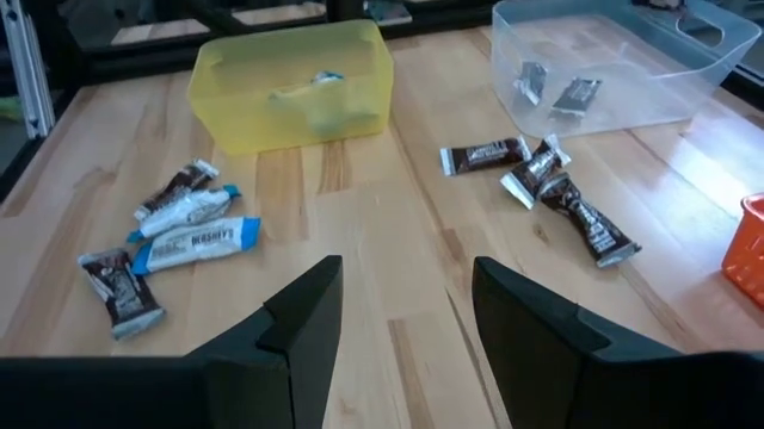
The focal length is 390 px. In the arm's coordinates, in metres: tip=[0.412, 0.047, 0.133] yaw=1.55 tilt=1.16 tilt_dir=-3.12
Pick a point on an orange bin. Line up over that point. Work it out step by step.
Orange bin: at (744, 260)
Where the gripper would land: below the image
Gap right in the image ~ 0.205 m
Gap up in the image ~ 0.084 m
Image right, in the arm's axes = (cos(yaw), sin(yaw)) = (cos(1.55), sin(1.55)) = (0.021, 1.000)
Image up, in the arm's axes = (-sin(yaw), cos(yaw)) = (-1.000, 0.021)
Move = gap right * image right + gap up * image up = 0.205 * (0.021, 1.000) + 0.084 * (-1.000, 0.021) = (-0.080, 0.207) m
Goal = tip + move = (0.412, 0.047) + (-0.080, 0.207) = (0.332, 0.254) m
Length of the move = sqrt((-0.080)**2 + 0.207**2) = 0.222 m
Lined up already (within 0.02 m)? 0.222 >= 0.02, so no
